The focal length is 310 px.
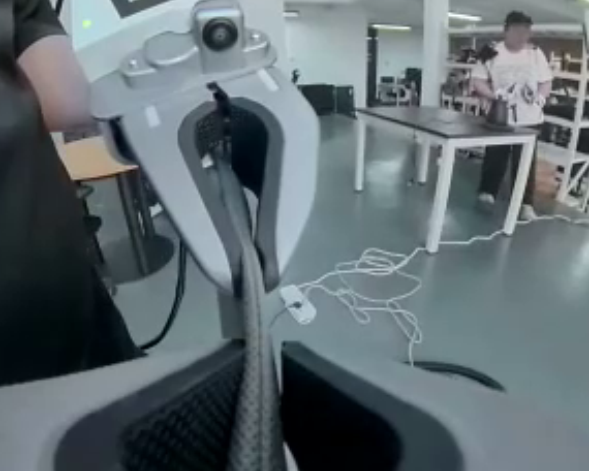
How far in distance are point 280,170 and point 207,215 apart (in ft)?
0.144

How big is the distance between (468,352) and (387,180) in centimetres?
181.9

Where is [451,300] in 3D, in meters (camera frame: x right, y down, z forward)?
(0.695, 0.302, 1.340)

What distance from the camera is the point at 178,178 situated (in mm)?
142

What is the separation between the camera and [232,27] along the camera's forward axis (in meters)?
0.144

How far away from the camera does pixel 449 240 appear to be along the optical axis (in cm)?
176.9

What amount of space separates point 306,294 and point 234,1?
4.374 ft

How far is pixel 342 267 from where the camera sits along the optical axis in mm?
1582

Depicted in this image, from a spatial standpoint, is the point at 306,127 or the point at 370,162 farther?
the point at 370,162

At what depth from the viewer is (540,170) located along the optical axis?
2.537m

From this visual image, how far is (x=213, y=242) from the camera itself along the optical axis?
13.7 centimetres

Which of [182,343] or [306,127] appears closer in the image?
[306,127]

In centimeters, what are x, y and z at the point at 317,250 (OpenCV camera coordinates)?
(12.3, 8.6, 170.9)

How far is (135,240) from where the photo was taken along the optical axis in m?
1.390

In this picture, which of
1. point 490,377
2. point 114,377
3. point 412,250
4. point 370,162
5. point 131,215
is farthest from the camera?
point 370,162

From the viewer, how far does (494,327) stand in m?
1.184

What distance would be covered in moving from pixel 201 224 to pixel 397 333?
120.8cm

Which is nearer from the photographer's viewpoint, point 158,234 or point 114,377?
point 114,377

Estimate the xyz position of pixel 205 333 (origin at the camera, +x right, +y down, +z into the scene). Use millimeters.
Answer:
(-346, 397, 1209)

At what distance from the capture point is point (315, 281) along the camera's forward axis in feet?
4.878

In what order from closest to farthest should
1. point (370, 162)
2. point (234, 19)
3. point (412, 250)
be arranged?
point (234, 19), point (412, 250), point (370, 162)

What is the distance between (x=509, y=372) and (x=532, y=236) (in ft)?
3.805

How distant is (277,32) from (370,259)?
321.2 cm
